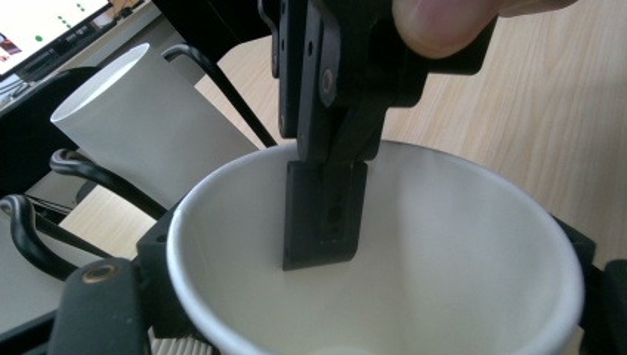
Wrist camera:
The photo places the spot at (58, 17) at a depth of 143.9 cm.
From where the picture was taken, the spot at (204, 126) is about 15.6 cm away.
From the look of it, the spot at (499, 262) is 7.8 cm from the camera.
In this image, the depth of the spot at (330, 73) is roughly 6.9 cm.
